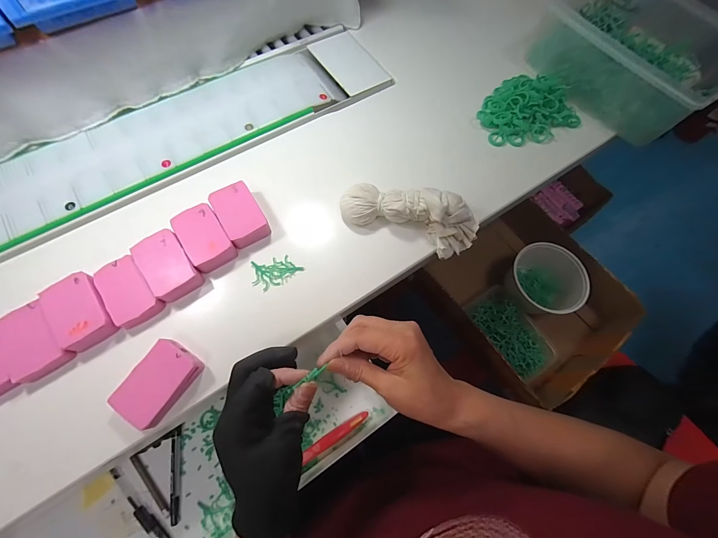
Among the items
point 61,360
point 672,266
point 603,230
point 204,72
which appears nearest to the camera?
point 61,360

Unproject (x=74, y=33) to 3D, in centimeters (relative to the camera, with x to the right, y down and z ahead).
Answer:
(-31.7, -26.3, 34.4)

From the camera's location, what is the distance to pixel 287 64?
0.47 m

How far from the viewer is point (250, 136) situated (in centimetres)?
41.3

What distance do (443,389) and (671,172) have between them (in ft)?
4.13

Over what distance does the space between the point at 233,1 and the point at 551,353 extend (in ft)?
2.41

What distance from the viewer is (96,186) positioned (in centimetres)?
37.4

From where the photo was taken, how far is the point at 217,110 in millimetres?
419

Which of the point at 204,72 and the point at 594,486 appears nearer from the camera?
the point at 594,486

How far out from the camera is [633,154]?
1.07 meters

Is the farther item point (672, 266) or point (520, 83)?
point (672, 266)

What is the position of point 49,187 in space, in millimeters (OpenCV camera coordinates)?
(-369, -97, 368)

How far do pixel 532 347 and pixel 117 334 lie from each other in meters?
0.62

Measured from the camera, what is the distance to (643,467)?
0.836 ft

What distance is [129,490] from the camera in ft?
1.21

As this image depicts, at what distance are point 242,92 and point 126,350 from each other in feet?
1.19

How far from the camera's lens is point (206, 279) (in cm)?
35.0

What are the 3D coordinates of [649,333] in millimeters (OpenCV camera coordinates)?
(1038, 232, 1104)

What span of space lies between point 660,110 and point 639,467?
1.380ft

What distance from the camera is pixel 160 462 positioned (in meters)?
0.38

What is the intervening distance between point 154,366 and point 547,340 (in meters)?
0.63

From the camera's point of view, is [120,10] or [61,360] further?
[120,10]

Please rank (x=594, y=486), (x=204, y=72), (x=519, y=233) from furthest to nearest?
(x=519, y=233) → (x=204, y=72) → (x=594, y=486)
